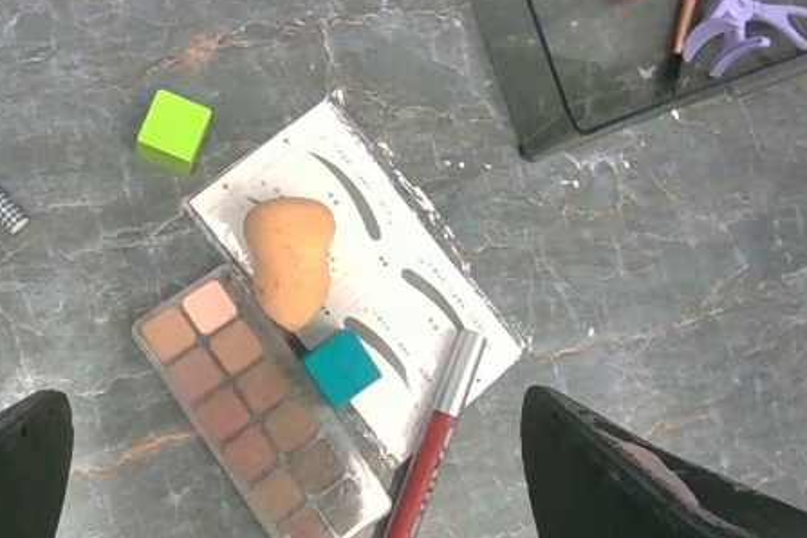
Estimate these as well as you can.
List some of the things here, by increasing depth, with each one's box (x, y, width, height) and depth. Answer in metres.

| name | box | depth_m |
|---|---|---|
| green cube | [137, 88, 76, 87] | 0.325 |
| teal cube | [303, 329, 78, 79] | 0.329 |

